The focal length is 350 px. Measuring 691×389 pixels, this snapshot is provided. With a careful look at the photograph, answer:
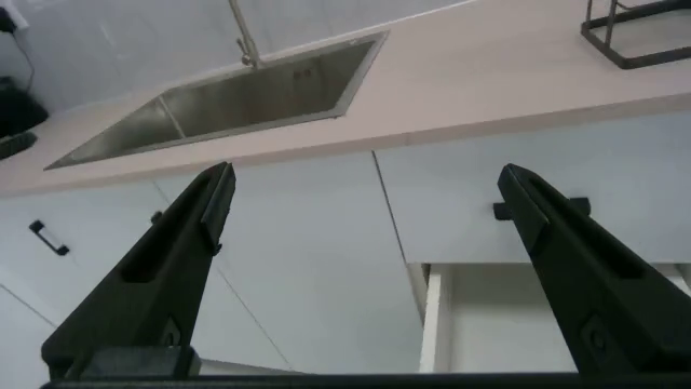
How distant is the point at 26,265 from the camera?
0.971 m

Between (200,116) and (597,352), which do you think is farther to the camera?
(200,116)

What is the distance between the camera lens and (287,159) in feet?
1.506

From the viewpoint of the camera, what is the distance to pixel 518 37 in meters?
0.530

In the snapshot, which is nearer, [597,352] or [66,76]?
[597,352]

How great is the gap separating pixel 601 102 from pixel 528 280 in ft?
1.363

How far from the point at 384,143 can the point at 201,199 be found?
32.1 cm

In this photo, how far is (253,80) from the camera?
904 mm

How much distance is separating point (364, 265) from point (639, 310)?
521 millimetres

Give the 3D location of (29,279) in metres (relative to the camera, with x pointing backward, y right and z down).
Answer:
(-1.025, -0.929, 0.219)

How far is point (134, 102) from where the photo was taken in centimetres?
109.8

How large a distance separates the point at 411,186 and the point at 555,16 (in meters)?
0.377

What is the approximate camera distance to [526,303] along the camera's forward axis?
629 millimetres

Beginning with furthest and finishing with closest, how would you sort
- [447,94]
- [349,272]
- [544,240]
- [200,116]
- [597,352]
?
[200,116] → [349,272] → [447,94] → [544,240] → [597,352]

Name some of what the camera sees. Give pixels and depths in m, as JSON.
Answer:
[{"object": "sink", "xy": [239, 97], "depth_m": 0.944}]

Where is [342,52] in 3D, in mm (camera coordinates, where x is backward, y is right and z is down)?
(-799, -9, -345)

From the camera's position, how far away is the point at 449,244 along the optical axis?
1.669ft

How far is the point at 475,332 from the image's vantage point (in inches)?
24.34
